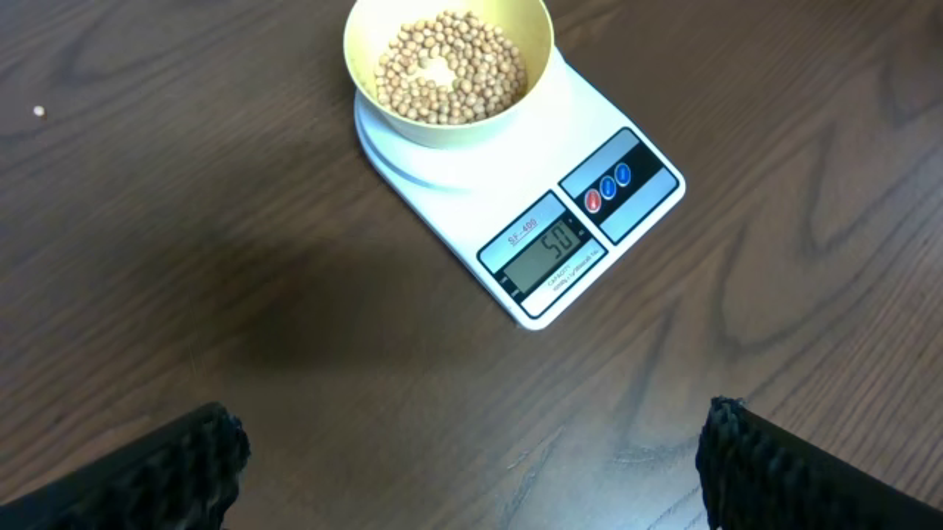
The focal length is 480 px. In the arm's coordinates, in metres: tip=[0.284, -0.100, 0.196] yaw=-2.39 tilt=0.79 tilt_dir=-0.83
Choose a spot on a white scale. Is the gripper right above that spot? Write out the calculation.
White scale: at (541, 199)
Spot straight below the gripper: (468, 431)
Offset right in the image ≈ 0.045 m
Offset up in the image ≈ 0.142 m
Image right, in the arm's axes = (cos(yaw), sin(yaw)) = (cos(-2.39), sin(-2.39)) = (-0.731, -0.683)
Image up, in the arm's axes = (-sin(yaw), cos(yaw)) = (0.683, -0.731)
Move = offset right · image right + offset up · image up = 0.045 · (-0.731, -0.683) + 0.142 · (0.683, -0.731) = (0.064, -0.135) m
Target = tip + move = (0.284, -0.100) + (0.064, -0.135) = (0.348, -0.235) m
Distance to move = √(0.064² + (-0.135)²) = 0.149 m
Lined up (within 0.02 m)? 0.149 ≥ 0.02, so no
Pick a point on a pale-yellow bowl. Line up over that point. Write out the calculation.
Pale-yellow bowl: at (364, 36)
Spot straight below the gripper: (468, 431)
Offset right in the image ≈ -0.064 m
Offset up in the image ≈ 0.221 m
Image right, in the arm's axes = (cos(yaw), sin(yaw)) = (cos(-2.39), sin(-2.39)) = (-0.731, -0.683)
Image up, in the arm's axes = (-sin(yaw), cos(yaw)) = (0.683, -0.731)
Move = offset right · image right + offset up · image up = -0.064 · (-0.731, -0.683) + 0.221 · (0.683, -0.731) = (0.198, -0.118) m
Target = tip + move = (0.284, -0.100) + (0.198, -0.118) = (0.482, -0.218) m
Distance to move = √(0.198² + (-0.118)²) = 0.230 m
Already lined up (within 0.02 m)? 0.230 ≥ 0.02, so no
